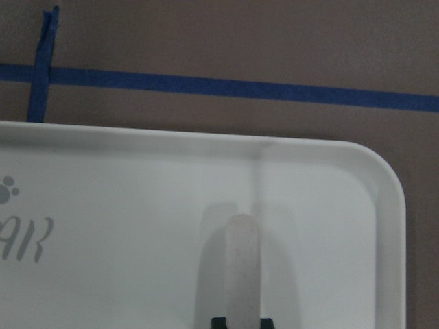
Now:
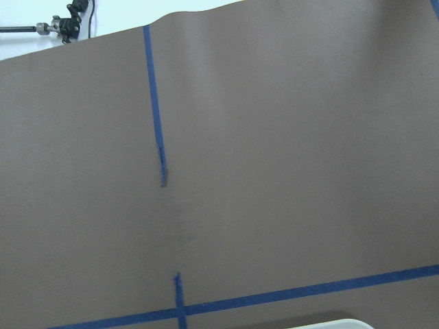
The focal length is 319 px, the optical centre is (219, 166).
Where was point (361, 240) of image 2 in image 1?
[408, 34]
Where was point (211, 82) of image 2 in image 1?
out of view
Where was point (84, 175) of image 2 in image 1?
out of view
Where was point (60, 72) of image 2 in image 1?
out of view
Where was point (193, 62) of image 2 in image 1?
out of view
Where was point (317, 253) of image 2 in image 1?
[324, 36]
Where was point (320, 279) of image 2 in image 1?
[317, 78]
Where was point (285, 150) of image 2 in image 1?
out of view
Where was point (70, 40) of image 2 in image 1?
out of view
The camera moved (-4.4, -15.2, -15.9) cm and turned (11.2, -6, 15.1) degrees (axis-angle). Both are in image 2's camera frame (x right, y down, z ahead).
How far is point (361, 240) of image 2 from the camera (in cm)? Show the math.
Same point in image 1: (408, 34)
Lens distortion: small
With the camera's turn undone = (408, 34) rotated by (-11.2, 6, -15.1) degrees = (406, 49)
Disparity in y = 49 - 240 = -191 px
Pixels from centre = 49 - 166 = -117 px
Depth = (focal length * move down - pixels from centre * move ahead) / disparity = (319 * (-15.2) - (-117) * (-15.9)) / (-191) = (-4848.8 - 1860.3) / (-191) = -6709.1 / (-191) = 35.1 cm
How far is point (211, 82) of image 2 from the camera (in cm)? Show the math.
Same point in image 1: out of view, so can't triangulate
Depth by eye: about 43.7 cm
